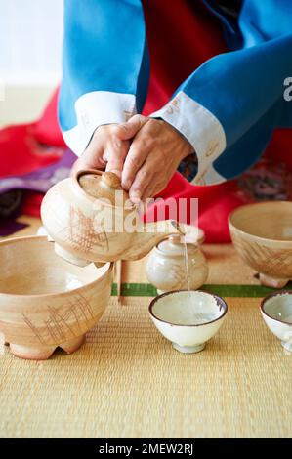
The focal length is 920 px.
**Question:** Work out how far the surface at x=220, y=236 is from the camera's viewpoint.
**Answer:** About 51.8 inches.

**Question:** Which sits closer to the camera, the ceramic teapot at x=98, y=221 or the white cuff at x=196, y=133, in this frame?
**Answer:** I'd say the ceramic teapot.

**Question:** What's the extra depth of the pitcher lid at x=179, y=244 beyond the teapot lid at x=104, y=187?
**Answer:** 7.0 inches more distance.

**Question:** What's the camera depth reading for the surface at x=149, y=133?
**Answer:** Approximately 40.6 inches.

**Question:** From this vantage point, how far off is the small tea cup at x=187, y=317?
**Answer:** Somewhere near 41.0 inches.

